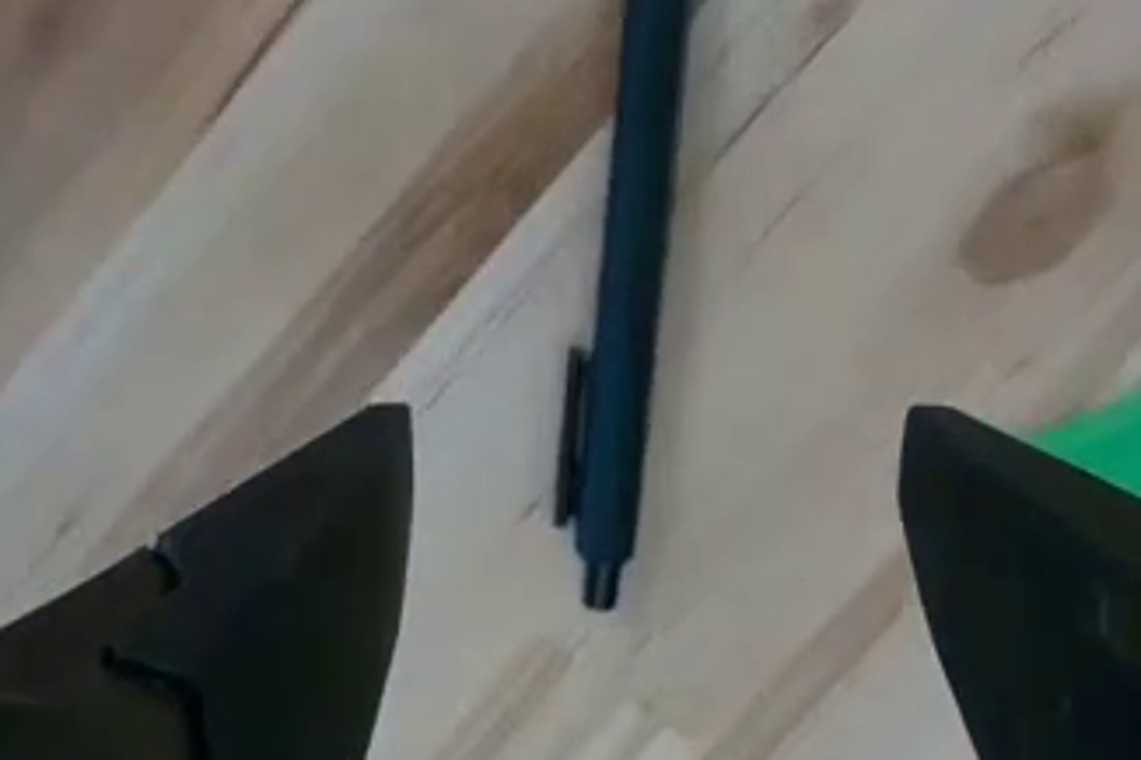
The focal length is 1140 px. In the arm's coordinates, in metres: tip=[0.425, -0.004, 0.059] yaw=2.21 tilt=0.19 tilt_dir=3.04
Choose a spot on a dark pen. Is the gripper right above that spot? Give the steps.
Dark pen: at (638, 152)
Where the gripper would land: (582, 296)
Gap right in the image ≈ 0.008 m
Gap up in the image ≈ 0.023 m
Image right, in the arm's axes = (cos(yaw), sin(yaw)) = (cos(2.21), sin(2.21)) = (-0.597, 0.803)
Image up, in the arm's axes = (-sin(yaw), cos(yaw)) = (-0.803, -0.597)
Move = gap right * image right + gap up * image up = 0.008 * (-0.597, 0.803) + 0.023 * (-0.803, -0.597) = (-0.023, -0.007) m
Goal = tip + move = (0.425, -0.004) + (-0.023, -0.007) = (0.402, -0.011) m
Length of the move = sqrt((-0.023)^2 + (-0.007)^2) = 0.024 m
Lined up (within 0.02 m)? 0.024 >= 0.02, so no
